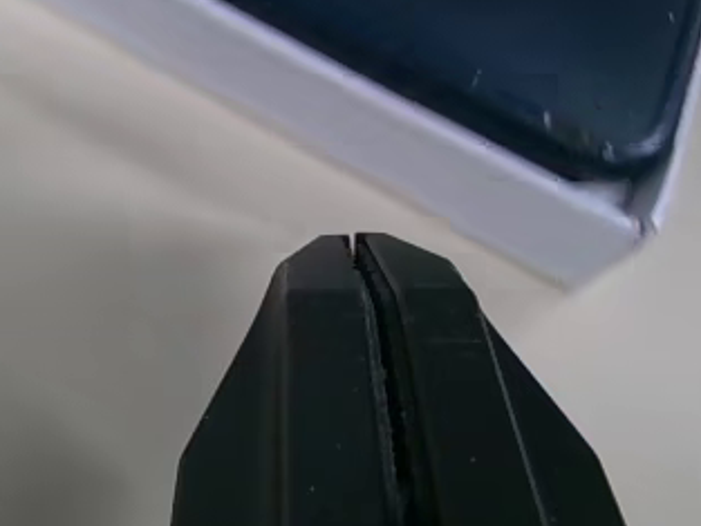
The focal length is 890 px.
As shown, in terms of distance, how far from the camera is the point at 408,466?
6.2cm

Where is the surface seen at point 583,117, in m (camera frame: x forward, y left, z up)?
(0.128, -0.033, 0.021)

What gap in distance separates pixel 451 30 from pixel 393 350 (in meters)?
0.071

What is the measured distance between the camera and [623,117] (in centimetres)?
13.1

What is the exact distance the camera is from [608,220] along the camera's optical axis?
4.99 inches

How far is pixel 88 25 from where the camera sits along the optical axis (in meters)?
0.132

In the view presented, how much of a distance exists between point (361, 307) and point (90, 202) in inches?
2.33

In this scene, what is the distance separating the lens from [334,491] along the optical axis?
6.0 cm

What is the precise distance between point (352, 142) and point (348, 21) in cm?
1.8

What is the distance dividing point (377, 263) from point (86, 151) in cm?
6.0

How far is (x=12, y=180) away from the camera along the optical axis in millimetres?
119

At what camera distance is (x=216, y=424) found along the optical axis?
0.069 meters

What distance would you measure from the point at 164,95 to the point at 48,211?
0.027 metres

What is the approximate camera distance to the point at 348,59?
12.2 centimetres

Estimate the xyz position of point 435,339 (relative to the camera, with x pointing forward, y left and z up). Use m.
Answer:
(0.071, -0.007, -0.006)

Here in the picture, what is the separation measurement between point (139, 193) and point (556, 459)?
0.252ft

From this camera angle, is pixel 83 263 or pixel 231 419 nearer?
pixel 231 419

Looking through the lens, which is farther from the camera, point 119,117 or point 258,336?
point 119,117

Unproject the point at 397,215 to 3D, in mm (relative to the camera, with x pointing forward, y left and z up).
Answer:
(136, -7, 7)

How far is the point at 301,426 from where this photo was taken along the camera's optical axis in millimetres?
64

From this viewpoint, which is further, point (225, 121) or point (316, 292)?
point (225, 121)
